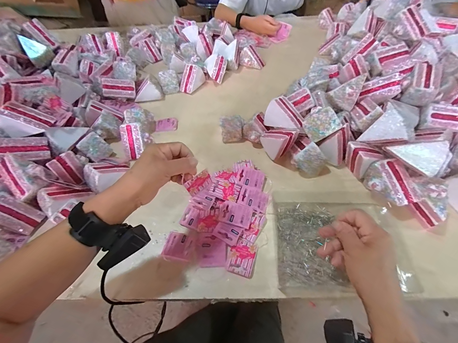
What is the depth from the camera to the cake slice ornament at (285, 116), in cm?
50.8
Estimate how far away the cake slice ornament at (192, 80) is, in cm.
66.6
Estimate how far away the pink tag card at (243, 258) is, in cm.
38.5
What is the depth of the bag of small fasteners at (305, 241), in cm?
39.8
